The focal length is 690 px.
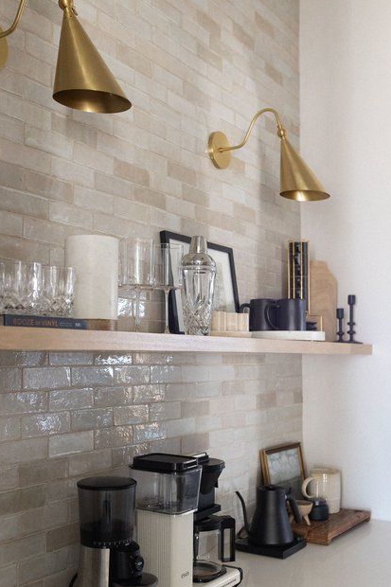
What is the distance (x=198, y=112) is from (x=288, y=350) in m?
0.86

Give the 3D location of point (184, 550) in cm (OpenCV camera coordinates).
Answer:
(-3, 67, 178)

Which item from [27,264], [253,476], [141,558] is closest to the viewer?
[27,264]

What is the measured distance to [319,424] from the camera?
292 cm

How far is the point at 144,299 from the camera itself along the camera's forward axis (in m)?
2.02

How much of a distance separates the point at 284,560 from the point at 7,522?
1056mm

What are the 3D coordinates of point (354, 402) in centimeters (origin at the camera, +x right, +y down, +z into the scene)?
(66, 45, 285)

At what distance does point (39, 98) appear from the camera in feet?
5.53

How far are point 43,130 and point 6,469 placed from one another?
82 cm

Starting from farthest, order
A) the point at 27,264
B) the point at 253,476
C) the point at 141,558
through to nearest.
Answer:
the point at 253,476 → the point at 141,558 → the point at 27,264

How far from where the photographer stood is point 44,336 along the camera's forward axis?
1.24 m

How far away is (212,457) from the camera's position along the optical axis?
7.55ft

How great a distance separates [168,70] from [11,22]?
27.1 inches

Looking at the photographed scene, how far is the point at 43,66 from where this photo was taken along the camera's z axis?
1.70 metres

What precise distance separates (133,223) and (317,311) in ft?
3.63

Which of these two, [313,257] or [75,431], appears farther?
[313,257]

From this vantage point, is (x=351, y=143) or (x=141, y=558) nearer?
(x=141, y=558)

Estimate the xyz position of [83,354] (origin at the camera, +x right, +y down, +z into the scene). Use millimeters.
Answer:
(-292, 159, 1783)

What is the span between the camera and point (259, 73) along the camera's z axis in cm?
278

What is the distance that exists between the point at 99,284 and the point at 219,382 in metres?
0.97

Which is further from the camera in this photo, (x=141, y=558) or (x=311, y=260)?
(x=311, y=260)

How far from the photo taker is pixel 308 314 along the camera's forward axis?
2763 mm

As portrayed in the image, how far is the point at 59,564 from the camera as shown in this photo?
1676 millimetres
